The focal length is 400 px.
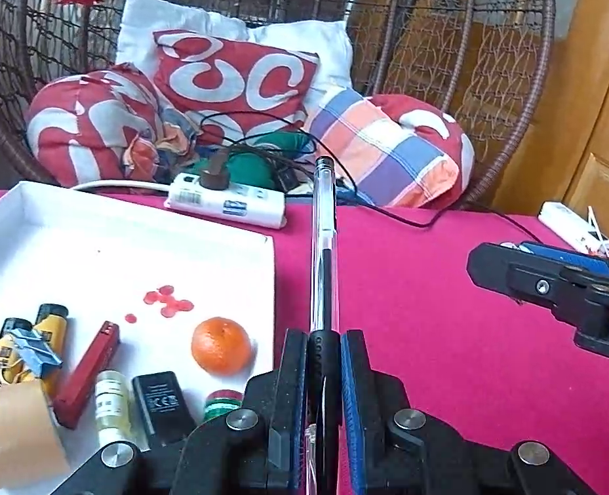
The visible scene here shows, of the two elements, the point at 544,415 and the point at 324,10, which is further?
the point at 324,10

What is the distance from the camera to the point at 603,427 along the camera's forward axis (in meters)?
0.274

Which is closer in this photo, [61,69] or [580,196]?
[61,69]

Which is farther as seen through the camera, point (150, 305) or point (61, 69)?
point (61, 69)

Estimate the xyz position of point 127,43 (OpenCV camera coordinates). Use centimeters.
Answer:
(-38.1, -43.2, 72.2)

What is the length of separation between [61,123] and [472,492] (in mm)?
505

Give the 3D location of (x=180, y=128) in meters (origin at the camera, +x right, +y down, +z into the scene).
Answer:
(-0.222, -0.212, 0.676)

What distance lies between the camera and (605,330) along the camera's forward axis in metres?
0.093

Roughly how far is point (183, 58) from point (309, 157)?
33.7 cm

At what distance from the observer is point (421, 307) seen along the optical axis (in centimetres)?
38.2

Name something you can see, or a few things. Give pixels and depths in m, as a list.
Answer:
- white tray (259, 242): 0.350 m
- red tablecloth (457, 342): 0.347 m
- tangerine (221, 345): 0.248 m

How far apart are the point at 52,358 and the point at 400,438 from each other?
21.8 cm

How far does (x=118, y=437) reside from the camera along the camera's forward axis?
0.181 m

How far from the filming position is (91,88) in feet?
1.472

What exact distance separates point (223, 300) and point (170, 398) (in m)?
0.121

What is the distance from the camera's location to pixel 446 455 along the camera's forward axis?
0.213 ft

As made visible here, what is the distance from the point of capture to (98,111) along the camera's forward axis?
427mm

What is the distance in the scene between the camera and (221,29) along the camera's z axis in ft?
2.829
